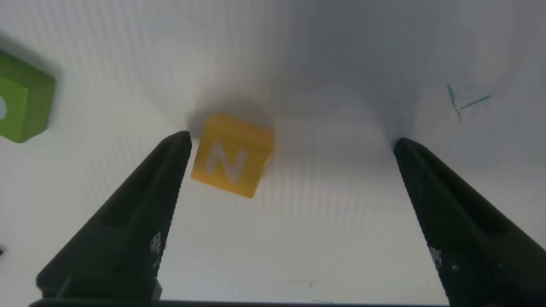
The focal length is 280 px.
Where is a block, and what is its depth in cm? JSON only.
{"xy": [235, 145], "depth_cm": 11.3}
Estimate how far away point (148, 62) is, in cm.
11.4
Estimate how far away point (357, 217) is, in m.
0.147
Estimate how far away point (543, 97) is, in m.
0.110
